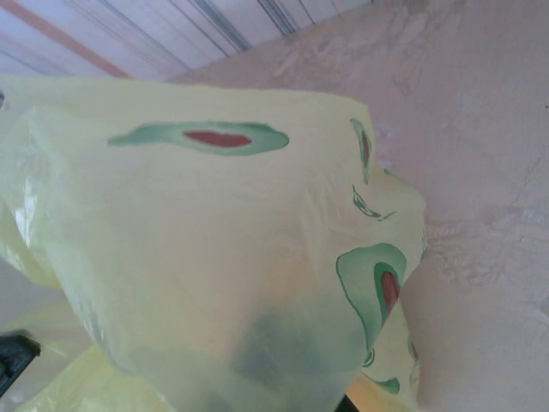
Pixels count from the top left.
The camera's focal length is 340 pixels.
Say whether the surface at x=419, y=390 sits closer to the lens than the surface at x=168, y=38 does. Yes
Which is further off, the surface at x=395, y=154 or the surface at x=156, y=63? surface at x=156, y=63
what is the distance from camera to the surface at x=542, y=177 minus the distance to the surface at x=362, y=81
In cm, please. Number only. -12.1
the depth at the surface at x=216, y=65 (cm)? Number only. 58.7
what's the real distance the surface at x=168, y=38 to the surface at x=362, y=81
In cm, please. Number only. 32.6
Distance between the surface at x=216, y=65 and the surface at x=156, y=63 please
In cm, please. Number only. 11.5
